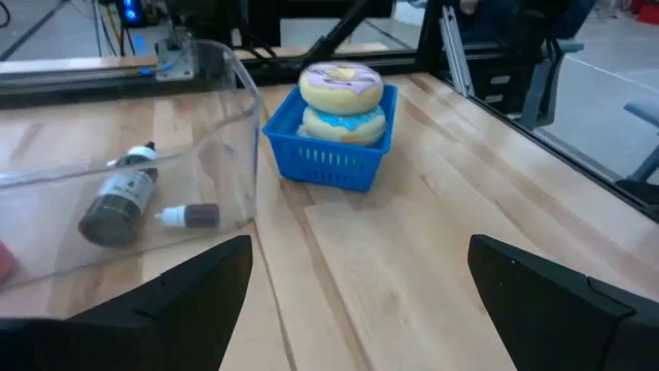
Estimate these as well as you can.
If the iced donut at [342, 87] were pushed straight toward the small bottle at [198, 215], which way would it move from the camera's view, right or left?
A. right
B. left
Answer: B
If this image were projected onto a thin screen and watched from in front of the screen, would the small bottle at [198, 215] appear to the right or left of the iced donut?
A. right
B. left
Answer: B
